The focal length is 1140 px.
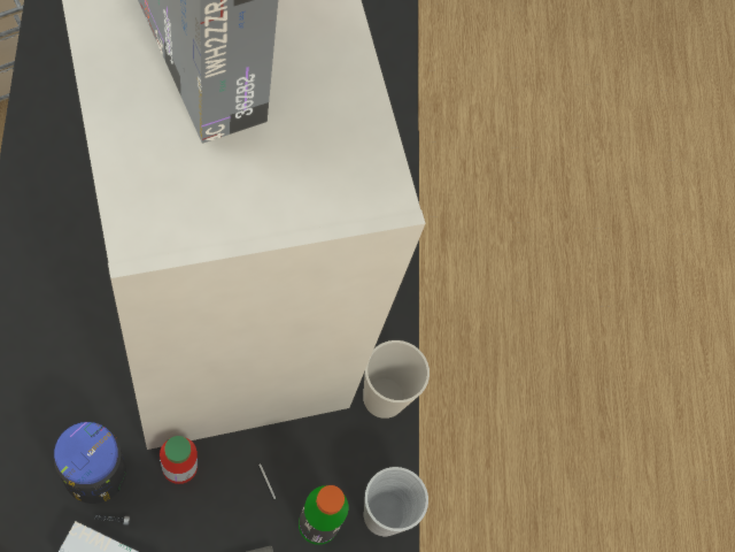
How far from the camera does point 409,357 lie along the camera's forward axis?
4.649 feet

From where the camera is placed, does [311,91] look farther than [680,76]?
No

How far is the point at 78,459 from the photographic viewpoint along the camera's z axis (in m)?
1.29

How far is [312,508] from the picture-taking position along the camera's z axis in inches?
50.80

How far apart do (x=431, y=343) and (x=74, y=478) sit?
48.16 inches

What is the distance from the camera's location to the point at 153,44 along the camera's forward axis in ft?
3.23

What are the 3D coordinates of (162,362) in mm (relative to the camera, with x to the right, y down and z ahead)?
(-202, 85, 1122)

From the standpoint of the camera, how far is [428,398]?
2.36 metres

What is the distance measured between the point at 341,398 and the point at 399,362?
87 millimetres

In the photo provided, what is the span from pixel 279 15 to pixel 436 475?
1.46m

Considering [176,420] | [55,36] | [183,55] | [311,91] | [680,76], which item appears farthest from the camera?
[680,76]

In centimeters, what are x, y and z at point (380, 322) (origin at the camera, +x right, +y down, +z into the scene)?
(1.4, 4.8, 117.2)

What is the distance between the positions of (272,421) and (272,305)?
427mm

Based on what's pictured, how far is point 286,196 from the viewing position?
946 millimetres

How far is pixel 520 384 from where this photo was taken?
240.1 centimetres

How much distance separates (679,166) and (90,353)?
1652mm

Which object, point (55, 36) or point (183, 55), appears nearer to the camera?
point (183, 55)

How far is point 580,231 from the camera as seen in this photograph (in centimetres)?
255.7

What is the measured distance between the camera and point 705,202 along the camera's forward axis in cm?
262.7

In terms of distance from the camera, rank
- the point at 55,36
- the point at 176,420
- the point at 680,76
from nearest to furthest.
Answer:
the point at 176,420
the point at 55,36
the point at 680,76

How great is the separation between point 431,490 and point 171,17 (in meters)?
1.57

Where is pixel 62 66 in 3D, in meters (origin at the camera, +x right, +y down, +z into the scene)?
(-0.430, -0.296, 1.609)
